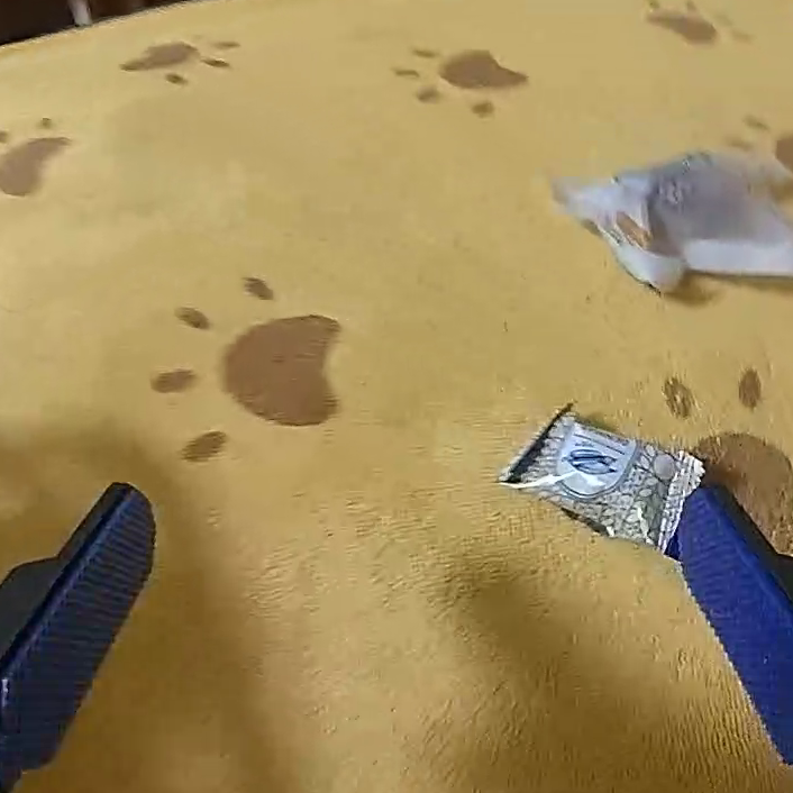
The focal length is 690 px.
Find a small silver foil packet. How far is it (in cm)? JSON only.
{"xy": [620, 485], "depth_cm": 16.3}
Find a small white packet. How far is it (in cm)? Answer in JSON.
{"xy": [701, 211], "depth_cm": 21.4}
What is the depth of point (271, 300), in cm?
23.0
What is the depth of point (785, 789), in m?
0.12
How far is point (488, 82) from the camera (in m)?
0.33
